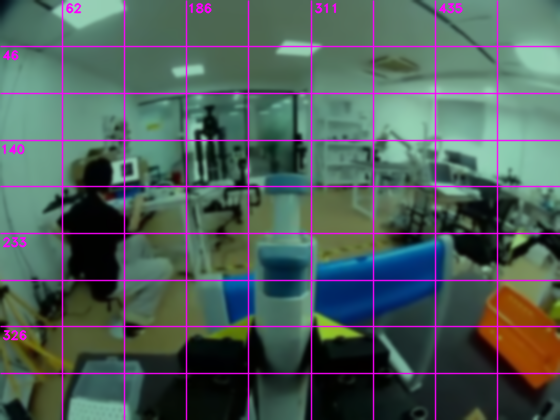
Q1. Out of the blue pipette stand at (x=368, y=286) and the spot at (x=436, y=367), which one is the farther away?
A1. The spot at (x=436, y=367)

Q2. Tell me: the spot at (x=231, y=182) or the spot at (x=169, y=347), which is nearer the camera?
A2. The spot at (x=169, y=347)

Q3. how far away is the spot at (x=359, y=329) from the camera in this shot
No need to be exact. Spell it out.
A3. Forty-two centimetres

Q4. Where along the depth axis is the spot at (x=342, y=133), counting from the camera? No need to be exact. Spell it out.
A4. Four hundred fifty-eight centimetres

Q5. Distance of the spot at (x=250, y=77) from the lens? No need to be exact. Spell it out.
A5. Four hundred eighty-two centimetres

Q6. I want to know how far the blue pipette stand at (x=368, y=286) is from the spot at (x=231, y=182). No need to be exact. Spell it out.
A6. One hundred eighty-two centimetres

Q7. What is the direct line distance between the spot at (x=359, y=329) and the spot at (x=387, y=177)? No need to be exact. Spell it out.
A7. Four hundred eighty-seven centimetres

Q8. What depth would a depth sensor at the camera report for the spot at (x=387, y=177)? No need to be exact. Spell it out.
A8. Four hundred sixty-five centimetres

